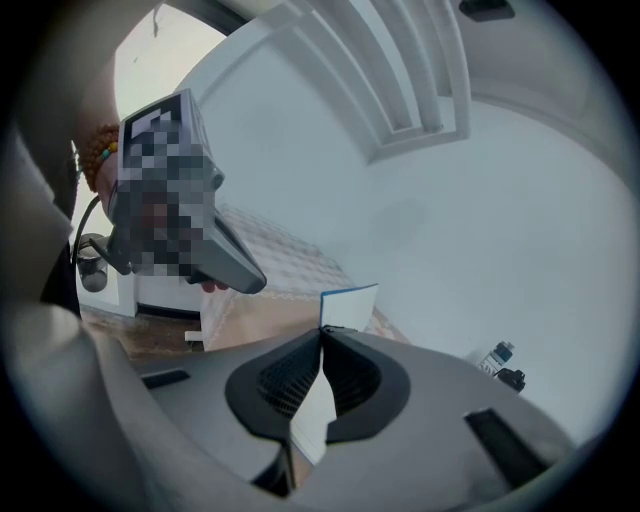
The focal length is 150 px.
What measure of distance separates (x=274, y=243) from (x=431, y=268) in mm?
672

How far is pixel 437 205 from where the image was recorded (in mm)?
612

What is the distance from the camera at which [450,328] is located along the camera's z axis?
17.94 inches

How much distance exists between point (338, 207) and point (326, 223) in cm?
14.0

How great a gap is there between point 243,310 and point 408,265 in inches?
26.50

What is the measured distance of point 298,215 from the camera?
896mm

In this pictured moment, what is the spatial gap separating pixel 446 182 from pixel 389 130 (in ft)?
2.110

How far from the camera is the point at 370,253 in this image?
2.540 feet

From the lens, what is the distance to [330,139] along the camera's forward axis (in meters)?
0.730

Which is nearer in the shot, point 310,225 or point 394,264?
point 394,264

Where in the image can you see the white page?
[317, 409]

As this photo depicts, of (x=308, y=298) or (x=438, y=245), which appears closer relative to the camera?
(x=308, y=298)

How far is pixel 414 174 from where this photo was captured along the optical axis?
2.374 ft

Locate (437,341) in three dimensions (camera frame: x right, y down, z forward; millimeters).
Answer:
(476, 361, 470)

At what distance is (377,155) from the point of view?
3.048ft

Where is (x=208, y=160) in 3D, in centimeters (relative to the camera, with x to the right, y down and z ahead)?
(-10.9, -9.0, 11.3)

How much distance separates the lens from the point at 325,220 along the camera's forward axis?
103.6 centimetres

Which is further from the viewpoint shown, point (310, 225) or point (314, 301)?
point (310, 225)
